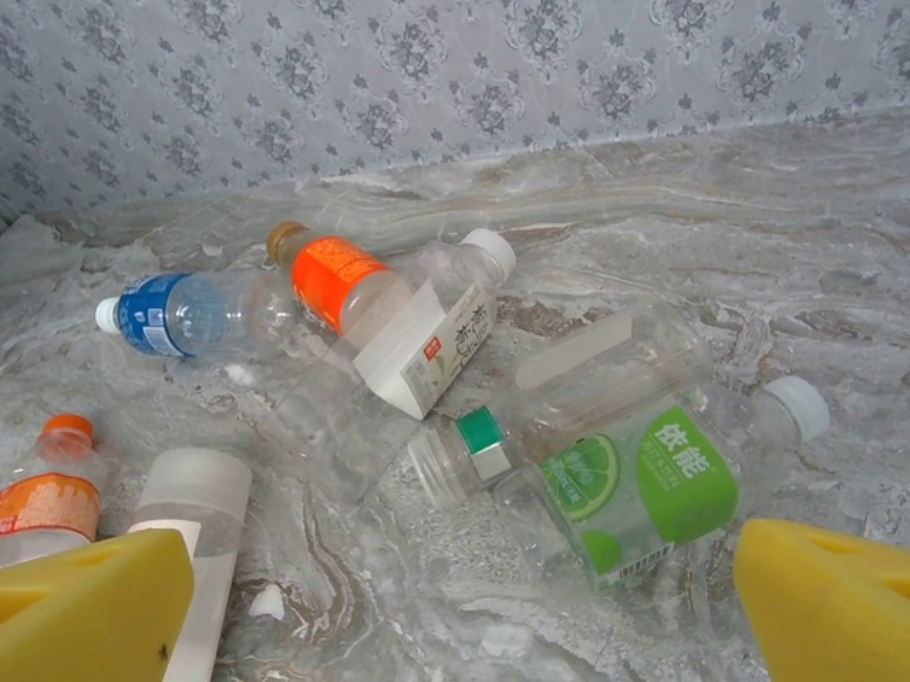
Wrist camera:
Q1. is the green-labelled bottle at pixel column 640, row 490 to the right of the robot's gripper? True or false?
A1. true

Q2. which way from the orange-labelled bottle at pixel column 334, row 277 is the gripper in the image, left or right?
A2. right

Q3. For reaching the orange-labelled bottle at pixel column 334, row 277, does the green-labelled bottle at pixel column 640, row 490 go up or down in the picture?
A3. up

Q4. Toward the orange-labelled bottle at pixel column 334, row 277: does the green-labelled bottle at pixel column 640, row 490 go closer to the camera or farther from the camera?
A4. farther

